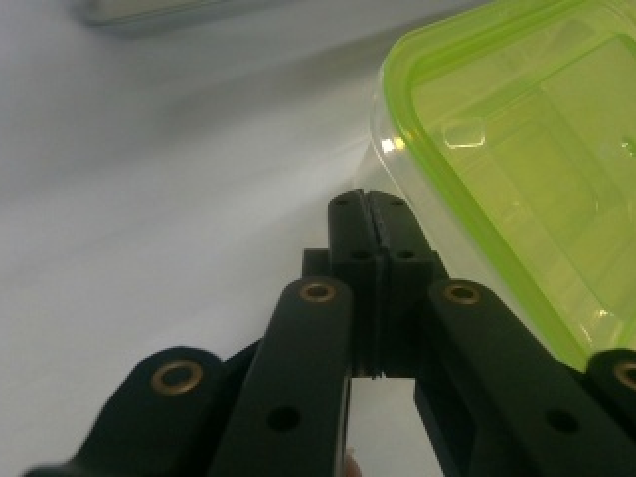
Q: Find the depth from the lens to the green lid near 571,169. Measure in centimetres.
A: 19.0 centimetres, roughly.
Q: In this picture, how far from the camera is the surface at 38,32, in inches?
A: About 5.3 inches from the camera.
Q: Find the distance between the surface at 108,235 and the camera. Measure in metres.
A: It's about 0.122 metres away.
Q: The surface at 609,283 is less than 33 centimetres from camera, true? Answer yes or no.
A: yes
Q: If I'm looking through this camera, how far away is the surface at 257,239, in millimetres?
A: The surface at 257,239 sits about 135 millimetres away.
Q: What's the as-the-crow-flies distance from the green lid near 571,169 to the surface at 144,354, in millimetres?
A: Best guess: 188 millimetres.
